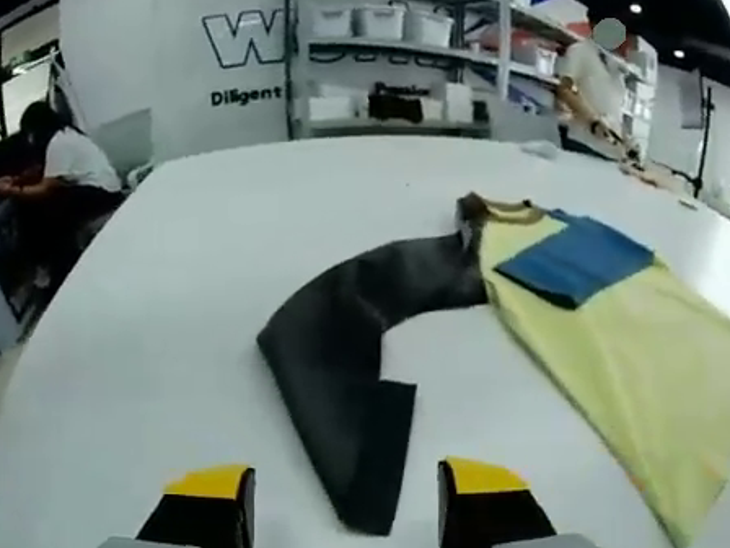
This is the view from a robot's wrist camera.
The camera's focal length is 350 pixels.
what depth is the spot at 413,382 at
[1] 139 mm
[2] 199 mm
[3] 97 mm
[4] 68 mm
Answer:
2
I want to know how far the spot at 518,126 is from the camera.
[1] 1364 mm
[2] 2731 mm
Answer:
1
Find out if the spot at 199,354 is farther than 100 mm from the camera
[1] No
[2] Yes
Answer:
2
